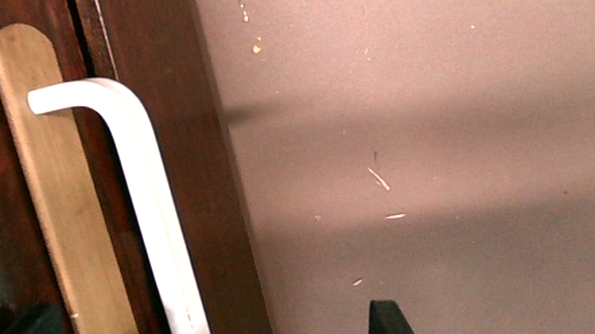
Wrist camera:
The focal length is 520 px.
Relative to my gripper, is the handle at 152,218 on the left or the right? Left
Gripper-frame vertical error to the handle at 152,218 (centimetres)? 3.3 centimetres up
